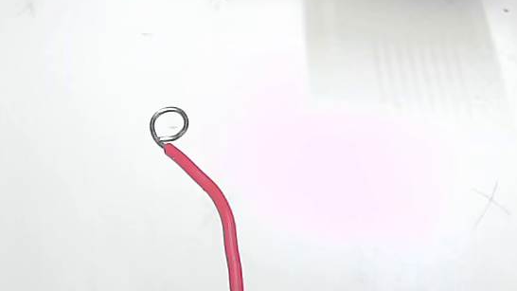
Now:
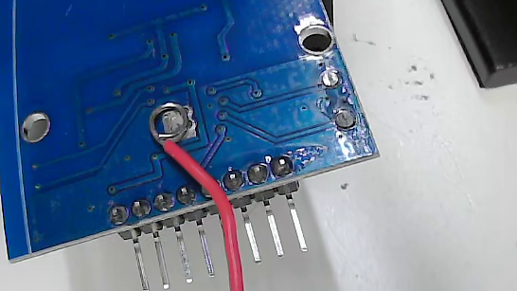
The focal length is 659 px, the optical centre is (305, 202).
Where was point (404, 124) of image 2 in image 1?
out of view
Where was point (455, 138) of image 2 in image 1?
out of view
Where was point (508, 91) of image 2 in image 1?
out of view
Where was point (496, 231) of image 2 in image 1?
out of view
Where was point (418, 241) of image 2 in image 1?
out of view
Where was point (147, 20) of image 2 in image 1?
out of view
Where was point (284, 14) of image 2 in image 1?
out of view
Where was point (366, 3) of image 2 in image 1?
out of view
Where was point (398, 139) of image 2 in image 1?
out of view
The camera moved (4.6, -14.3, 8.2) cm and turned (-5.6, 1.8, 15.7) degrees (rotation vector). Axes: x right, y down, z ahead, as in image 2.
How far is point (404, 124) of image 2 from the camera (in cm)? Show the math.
Same point in image 1: out of view, so can't triangulate
Depth: about 22.5 cm
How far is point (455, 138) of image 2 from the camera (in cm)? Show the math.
Same point in image 1: out of view, so can't triangulate
Depth: about 22.2 cm
